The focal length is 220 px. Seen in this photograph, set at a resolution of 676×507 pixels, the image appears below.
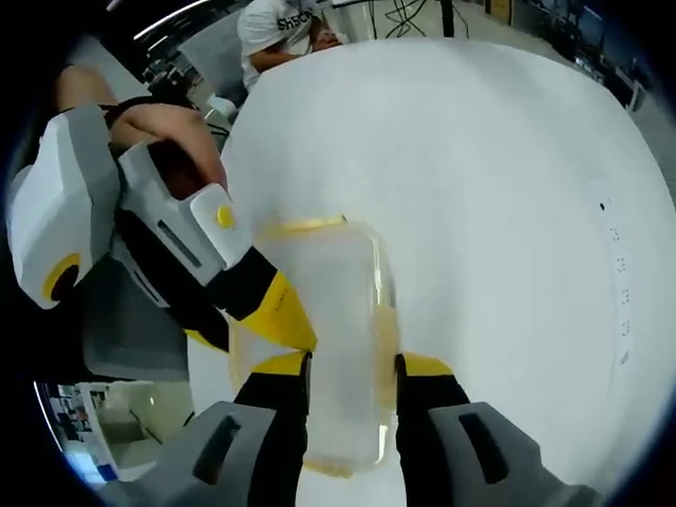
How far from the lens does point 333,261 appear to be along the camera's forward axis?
220 millimetres

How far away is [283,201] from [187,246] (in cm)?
20.2

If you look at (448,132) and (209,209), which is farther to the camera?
(448,132)

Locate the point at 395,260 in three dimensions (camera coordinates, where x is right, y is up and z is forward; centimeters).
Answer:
(4.5, -0.3, 20.4)

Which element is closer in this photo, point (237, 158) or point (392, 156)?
point (392, 156)

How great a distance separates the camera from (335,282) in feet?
0.700

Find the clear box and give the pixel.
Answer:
(327, 339)

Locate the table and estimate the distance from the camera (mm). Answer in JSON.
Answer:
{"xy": [498, 190], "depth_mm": 193}

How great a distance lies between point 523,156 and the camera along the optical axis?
193mm

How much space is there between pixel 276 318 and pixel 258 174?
0.255 meters

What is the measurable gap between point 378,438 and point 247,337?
0.173m

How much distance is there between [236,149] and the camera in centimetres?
32.4

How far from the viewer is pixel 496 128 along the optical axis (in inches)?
8.34

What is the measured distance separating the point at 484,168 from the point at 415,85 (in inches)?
7.46

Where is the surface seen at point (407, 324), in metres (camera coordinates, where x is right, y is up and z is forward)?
(0.053, -0.059, 0.186)

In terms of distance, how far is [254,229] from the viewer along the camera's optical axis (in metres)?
0.258

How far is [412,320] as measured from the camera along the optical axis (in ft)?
0.610

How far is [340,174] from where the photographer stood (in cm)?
24.6

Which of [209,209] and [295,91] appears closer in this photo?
[209,209]
